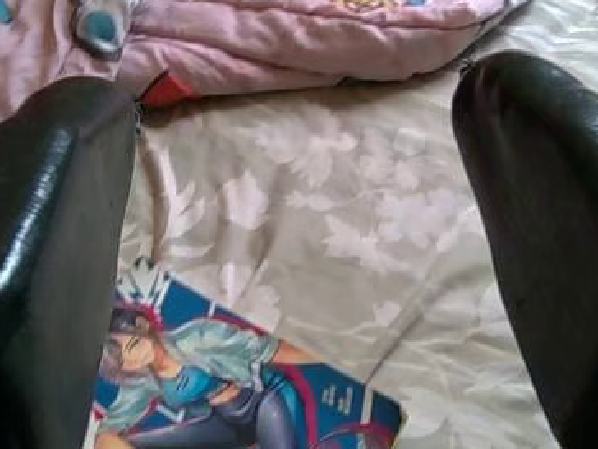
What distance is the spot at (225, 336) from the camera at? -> 0.424 metres
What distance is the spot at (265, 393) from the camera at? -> 0.399 metres
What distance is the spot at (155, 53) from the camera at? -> 0.553 metres
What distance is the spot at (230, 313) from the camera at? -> 0.434 metres
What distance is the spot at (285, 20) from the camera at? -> 0.580 metres
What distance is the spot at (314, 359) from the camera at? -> 0.409 metres
